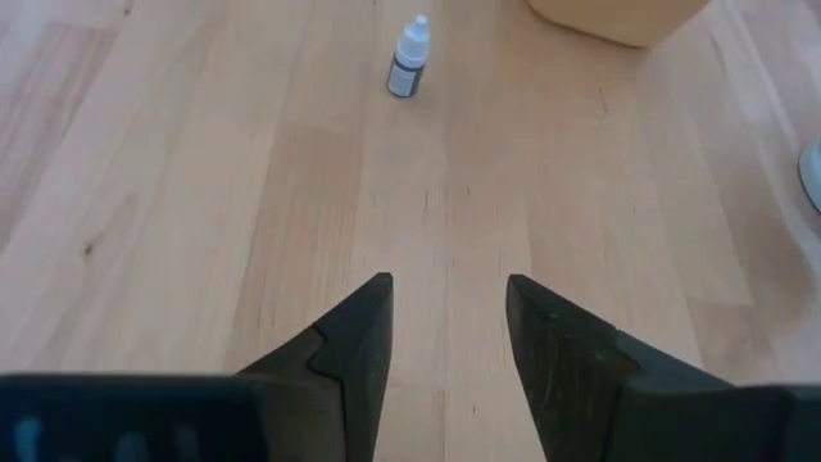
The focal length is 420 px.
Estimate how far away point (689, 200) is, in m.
0.262
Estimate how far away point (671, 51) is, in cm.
33.0
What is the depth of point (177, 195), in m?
0.191
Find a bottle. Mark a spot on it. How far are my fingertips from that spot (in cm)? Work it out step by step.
Where the fingertips would meet: at (450, 301), depth ≈ 10.9 cm
Bottle: at (414, 40), depth ≈ 22.0 cm
Forward = object depth − fingertip depth = 22.0 − 10.9 = 11.1 cm
Right of the fingertips ≈ -0.8 cm
Down from the fingertips ≈ -11.9 cm
Straight-line distance = √(forward² + right² + down²) = √(11.1² + (-0.8)² + (-11.9)²) = 16.3 cm
